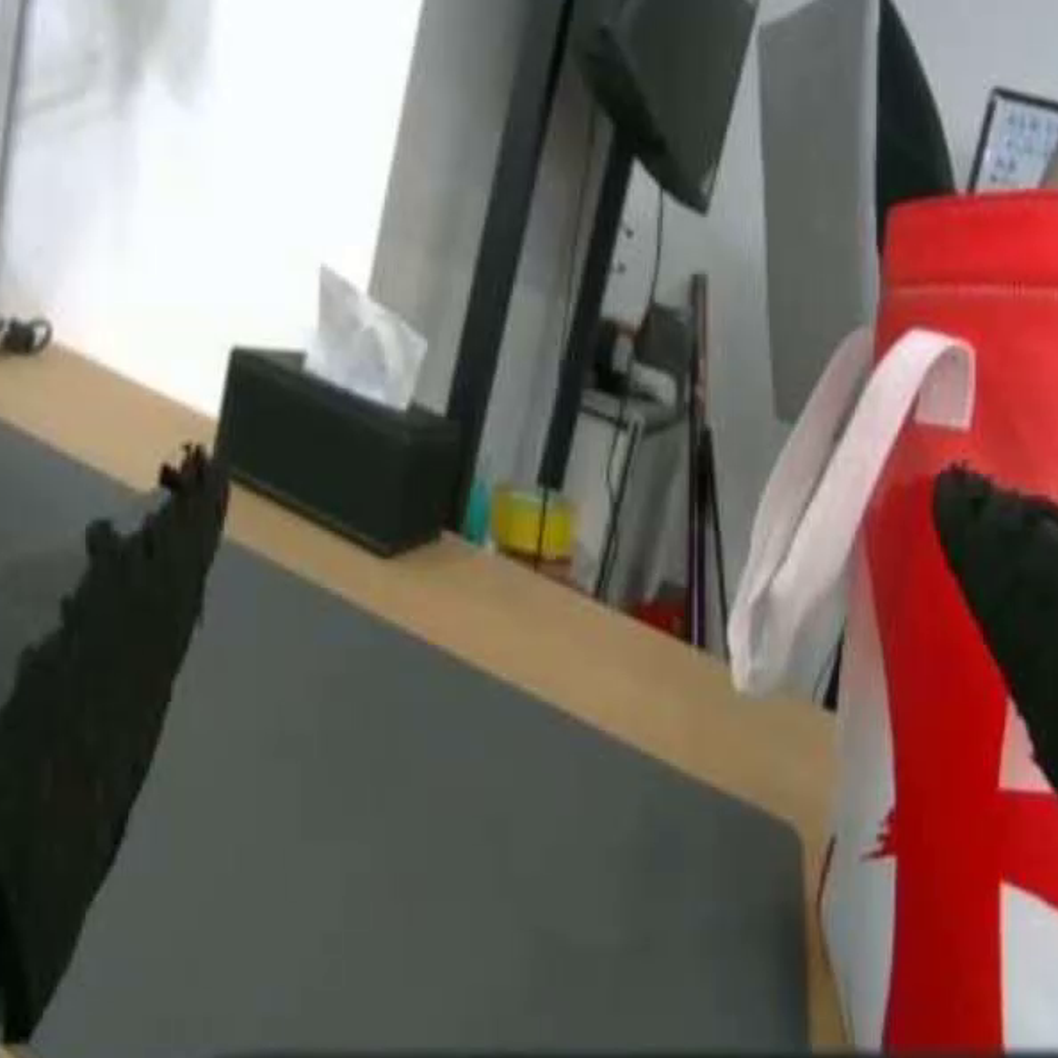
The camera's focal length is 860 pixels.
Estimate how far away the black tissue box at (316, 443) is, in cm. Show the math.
True span ≈ 23.5 cm
Edges: (223, 403), (452, 503)
Span in pixels = sqrt((452 - 223)^2 + (503 - 403)^2) = 250 px
Depth = focal length * true span / span in pixels = 860 * 23.5 / 250 = 80.8 cm
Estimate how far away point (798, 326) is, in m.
1.934
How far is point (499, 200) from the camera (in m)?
1.081
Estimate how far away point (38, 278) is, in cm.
111.3
